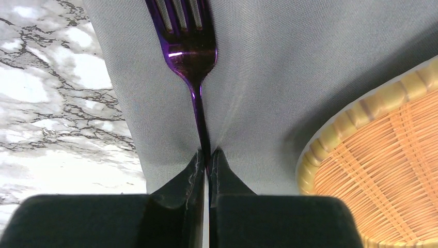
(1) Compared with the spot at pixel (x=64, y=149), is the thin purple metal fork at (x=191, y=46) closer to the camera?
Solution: Yes.
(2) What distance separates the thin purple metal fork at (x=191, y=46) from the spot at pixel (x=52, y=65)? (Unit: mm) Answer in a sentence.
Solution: The straight-line distance between the thin purple metal fork at (x=191, y=46) and the spot at pixel (x=52, y=65) is 75 millimeters.
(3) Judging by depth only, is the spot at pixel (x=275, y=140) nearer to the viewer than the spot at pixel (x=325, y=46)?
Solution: No.
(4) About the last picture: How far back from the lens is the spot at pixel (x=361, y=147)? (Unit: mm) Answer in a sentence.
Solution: Judging by eye, the spot at pixel (x=361, y=147) is 118 millimeters from the camera.
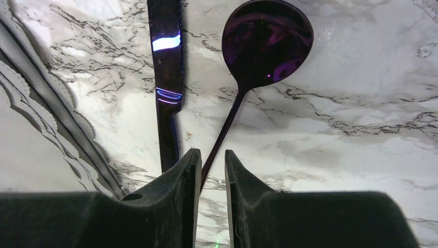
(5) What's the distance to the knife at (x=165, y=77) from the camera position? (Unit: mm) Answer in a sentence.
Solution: In camera coordinates, the knife at (x=165, y=77) has a depth of 139 millimeters.
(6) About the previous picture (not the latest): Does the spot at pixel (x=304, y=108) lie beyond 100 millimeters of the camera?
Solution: Yes.
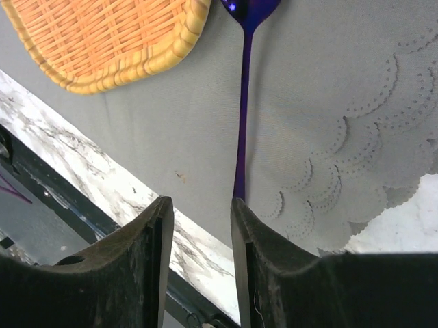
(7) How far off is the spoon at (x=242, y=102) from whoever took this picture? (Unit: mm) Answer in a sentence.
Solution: The depth at the spoon at (x=242, y=102) is 191 millimeters.
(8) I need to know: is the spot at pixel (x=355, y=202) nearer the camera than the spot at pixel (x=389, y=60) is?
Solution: No.
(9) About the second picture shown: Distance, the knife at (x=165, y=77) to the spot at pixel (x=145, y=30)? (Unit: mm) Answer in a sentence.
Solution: A straight line from the knife at (x=165, y=77) to the spot at pixel (x=145, y=30) would be 29 millimeters long.
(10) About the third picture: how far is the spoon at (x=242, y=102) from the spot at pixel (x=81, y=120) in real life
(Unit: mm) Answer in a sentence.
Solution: The real-world distance between the spot at pixel (x=81, y=120) and the spoon at (x=242, y=102) is approximately 178 millimeters.
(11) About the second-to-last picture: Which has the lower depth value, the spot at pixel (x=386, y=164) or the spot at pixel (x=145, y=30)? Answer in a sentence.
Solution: Comparing the spot at pixel (x=386, y=164) with the spot at pixel (x=145, y=30), the nearer to the camera is the spot at pixel (x=145, y=30).
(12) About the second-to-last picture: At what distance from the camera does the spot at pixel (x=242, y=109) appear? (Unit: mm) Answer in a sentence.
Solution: The photo places the spot at pixel (x=242, y=109) at a depth of 146 millimeters.
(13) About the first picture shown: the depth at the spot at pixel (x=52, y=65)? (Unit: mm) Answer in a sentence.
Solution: The distance from the camera to the spot at pixel (x=52, y=65) is 113 millimeters.
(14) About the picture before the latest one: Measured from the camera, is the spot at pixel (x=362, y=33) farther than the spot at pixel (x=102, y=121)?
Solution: No.
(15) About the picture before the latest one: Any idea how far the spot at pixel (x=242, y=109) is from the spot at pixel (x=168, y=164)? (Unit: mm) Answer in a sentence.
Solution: The straight-line distance between the spot at pixel (x=242, y=109) and the spot at pixel (x=168, y=164) is 95 millimeters.
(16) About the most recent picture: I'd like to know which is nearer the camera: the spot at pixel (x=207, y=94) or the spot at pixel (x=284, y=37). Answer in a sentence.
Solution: Of the spot at pixel (x=207, y=94) and the spot at pixel (x=284, y=37), the shallower in depth is the spot at pixel (x=284, y=37).
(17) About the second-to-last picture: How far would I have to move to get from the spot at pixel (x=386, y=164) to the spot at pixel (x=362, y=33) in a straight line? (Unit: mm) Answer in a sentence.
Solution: The distance from the spot at pixel (x=386, y=164) to the spot at pixel (x=362, y=33) is 94 millimeters.
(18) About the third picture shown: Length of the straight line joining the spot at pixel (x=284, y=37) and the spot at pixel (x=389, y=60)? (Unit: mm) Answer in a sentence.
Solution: The direct distance between the spot at pixel (x=284, y=37) and the spot at pixel (x=389, y=60) works out to 53 millimeters.
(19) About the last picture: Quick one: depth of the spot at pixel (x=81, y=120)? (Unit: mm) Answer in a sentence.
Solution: The estimated depth of the spot at pixel (x=81, y=120) from the camera is 286 millimeters.
